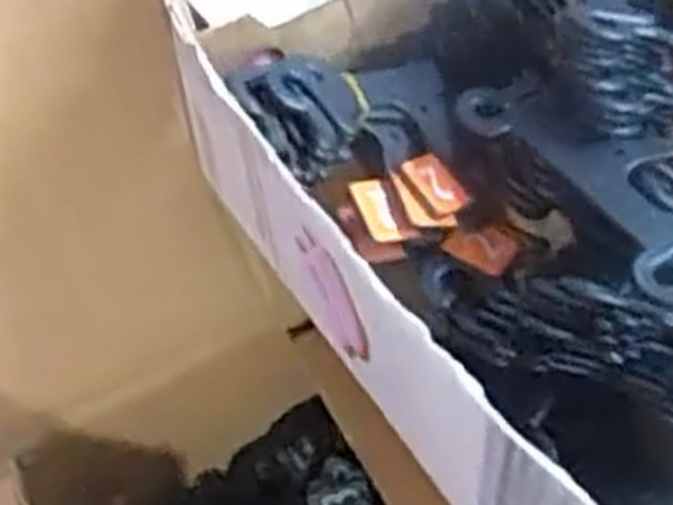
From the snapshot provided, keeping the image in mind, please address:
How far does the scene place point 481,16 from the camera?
42.7 centimetres

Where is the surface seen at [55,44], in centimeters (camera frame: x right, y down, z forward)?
(-10.0, -7.6, 42.7)

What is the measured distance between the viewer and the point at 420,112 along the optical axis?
0.394 m

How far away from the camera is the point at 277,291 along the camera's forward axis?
1.457 ft

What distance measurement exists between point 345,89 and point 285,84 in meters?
0.024

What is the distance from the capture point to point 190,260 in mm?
432

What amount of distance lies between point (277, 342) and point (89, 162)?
0.100 meters

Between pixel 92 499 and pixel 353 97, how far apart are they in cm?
19.3

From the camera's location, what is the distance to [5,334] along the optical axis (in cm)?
41.9

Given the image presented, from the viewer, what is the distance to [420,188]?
0.374 meters

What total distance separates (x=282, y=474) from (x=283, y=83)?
0.177m

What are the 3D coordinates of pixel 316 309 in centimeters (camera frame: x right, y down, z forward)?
(-0.6, 1.9, 37.8)

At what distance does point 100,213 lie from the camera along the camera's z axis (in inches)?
16.87

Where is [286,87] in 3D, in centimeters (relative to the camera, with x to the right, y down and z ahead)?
(-1.6, -5.3, 37.2)

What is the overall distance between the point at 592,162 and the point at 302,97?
9.6 centimetres

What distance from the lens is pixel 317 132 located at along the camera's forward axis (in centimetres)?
36.8

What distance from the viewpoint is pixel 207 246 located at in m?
0.434

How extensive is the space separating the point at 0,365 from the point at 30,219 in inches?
2.05
